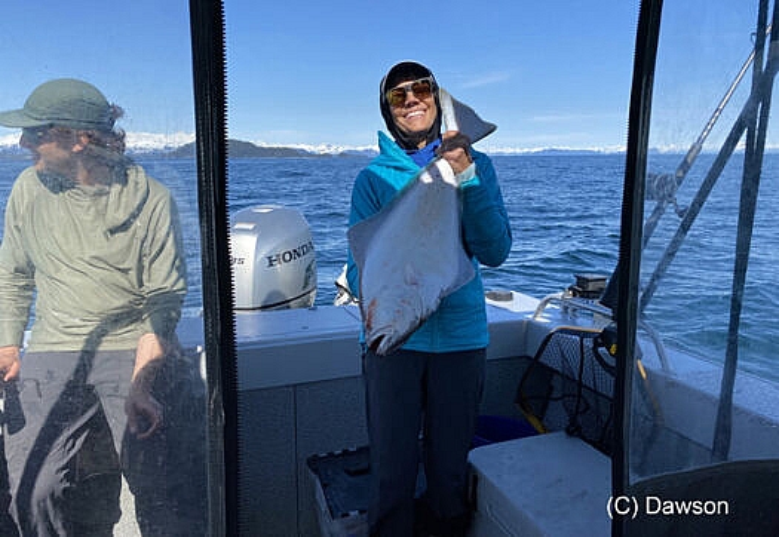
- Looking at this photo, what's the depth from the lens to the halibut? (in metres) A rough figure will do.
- Estimated at 2.0 m.
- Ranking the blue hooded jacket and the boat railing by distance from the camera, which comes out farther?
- the boat railing
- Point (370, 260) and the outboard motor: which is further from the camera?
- The outboard motor is further.
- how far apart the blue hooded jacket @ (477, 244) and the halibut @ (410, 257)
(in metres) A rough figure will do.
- About 0.2 m, straight-line.
